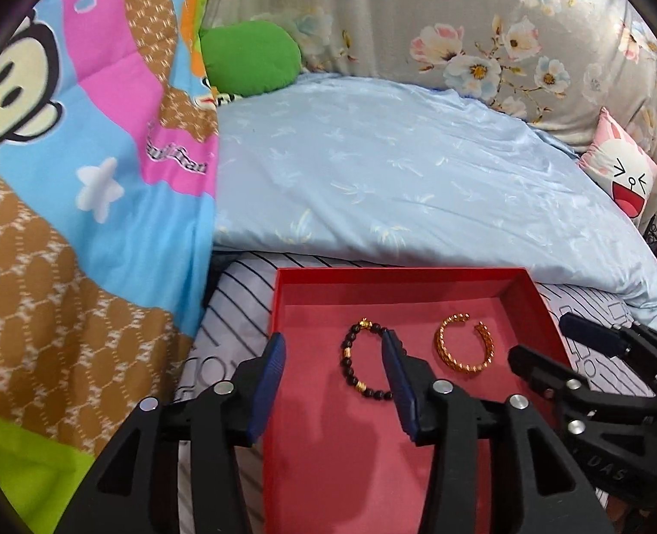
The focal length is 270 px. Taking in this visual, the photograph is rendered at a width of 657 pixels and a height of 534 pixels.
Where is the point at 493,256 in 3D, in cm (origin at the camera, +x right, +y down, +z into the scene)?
(17.6, -1.1, 24.4)

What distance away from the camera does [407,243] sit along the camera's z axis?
9.58 inches

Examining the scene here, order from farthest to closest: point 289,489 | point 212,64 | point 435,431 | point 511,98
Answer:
point 511,98 → point 212,64 → point 289,489 → point 435,431

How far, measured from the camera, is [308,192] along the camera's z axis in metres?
0.280

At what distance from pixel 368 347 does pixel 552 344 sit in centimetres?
17.5

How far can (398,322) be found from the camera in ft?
0.748

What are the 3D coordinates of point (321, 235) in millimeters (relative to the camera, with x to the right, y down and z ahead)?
(-6, -29, 243)

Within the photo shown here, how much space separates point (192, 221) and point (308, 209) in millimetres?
120

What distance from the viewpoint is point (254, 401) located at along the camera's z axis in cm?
7.4

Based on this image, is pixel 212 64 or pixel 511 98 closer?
pixel 212 64

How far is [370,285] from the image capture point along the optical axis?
0.220 m

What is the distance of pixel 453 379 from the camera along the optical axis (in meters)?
0.192

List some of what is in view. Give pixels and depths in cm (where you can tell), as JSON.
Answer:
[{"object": "cartoon monkey blanket", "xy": [95, 160]}, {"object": "floral cover", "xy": [504, 53]}, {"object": "red box", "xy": [401, 275], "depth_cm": 21.4}, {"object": "open gold twisted bangle", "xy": [463, 343]}, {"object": "light blue pillow", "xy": [397, 169], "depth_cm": 33.8}, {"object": "green cushion", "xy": [250, 61], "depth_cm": 54.9}]

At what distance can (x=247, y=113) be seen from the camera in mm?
480

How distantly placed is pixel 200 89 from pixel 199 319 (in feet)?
1.547

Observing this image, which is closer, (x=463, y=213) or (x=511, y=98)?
(x=463, y=213)

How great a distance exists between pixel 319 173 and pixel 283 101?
1.279 feet

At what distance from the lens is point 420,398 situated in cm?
7.2
